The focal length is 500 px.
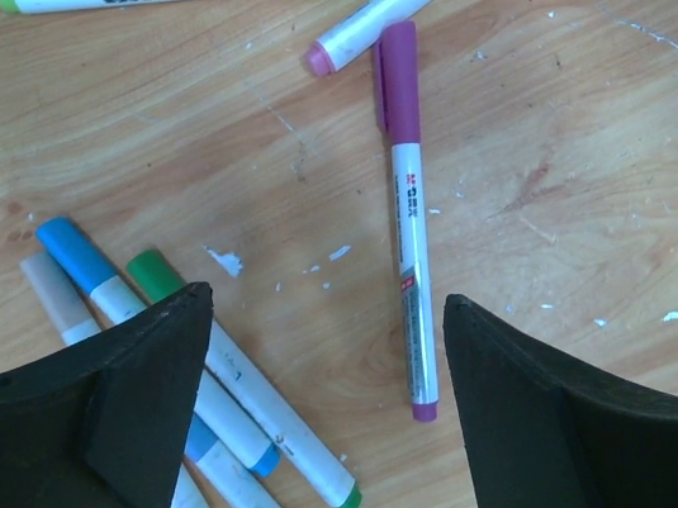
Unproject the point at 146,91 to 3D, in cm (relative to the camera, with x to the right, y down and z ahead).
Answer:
(-7.2, -6.1, 18.1)

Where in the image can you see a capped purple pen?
[412,261]

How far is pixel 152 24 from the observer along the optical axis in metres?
0.179

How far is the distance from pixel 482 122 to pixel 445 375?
0.312ft

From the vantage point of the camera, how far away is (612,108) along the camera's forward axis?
18.0 cm

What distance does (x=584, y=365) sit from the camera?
0.306 feet

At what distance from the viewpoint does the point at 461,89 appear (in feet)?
0.590

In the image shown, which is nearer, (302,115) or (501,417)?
(501,417)

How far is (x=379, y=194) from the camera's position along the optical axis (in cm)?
18.3

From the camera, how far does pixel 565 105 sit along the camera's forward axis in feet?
0.591

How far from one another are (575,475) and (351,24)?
0.492ft

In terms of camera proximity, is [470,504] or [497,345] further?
[470,504]

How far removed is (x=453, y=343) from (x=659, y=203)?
0.107m

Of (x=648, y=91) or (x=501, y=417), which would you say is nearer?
(x=501, y=417)

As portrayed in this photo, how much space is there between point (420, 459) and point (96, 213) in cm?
15.4

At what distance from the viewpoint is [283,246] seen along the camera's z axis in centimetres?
18.5

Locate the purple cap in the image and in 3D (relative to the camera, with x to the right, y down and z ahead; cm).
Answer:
(397,76), at (2.0, -6.1, 17.0)

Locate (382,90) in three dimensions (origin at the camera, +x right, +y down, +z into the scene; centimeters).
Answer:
(1.5, -5.9, 17.6)

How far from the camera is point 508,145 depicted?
18.1 centimetres
